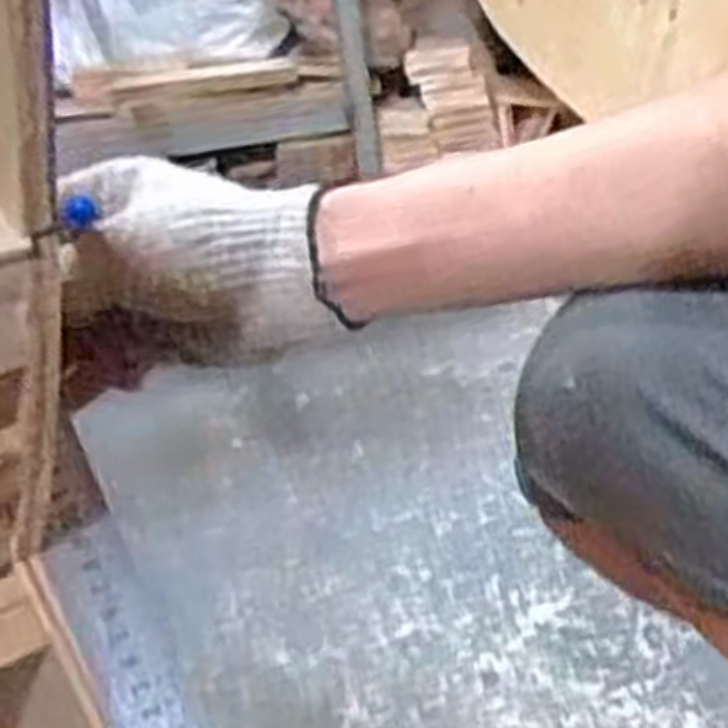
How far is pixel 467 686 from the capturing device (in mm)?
729

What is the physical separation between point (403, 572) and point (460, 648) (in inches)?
3.58

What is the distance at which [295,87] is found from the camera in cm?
146.6

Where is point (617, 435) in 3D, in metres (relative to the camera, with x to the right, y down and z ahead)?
(0.081, 0.023, 0.394)

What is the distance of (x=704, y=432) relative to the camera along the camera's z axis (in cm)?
38.0

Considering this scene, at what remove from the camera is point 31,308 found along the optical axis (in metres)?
0.348

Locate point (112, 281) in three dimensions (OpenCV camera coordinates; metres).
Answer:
(-0.091, -0.031, 0.485)

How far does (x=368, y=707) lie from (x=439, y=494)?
0.217 meters

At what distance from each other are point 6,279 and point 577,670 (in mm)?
484

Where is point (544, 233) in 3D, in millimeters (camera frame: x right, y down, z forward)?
(62, -44, 423)

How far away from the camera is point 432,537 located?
0.864 m

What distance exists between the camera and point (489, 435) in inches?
38.16

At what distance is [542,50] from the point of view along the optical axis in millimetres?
1388

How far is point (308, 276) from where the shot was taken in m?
0.467

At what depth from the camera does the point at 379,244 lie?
0.456 meters
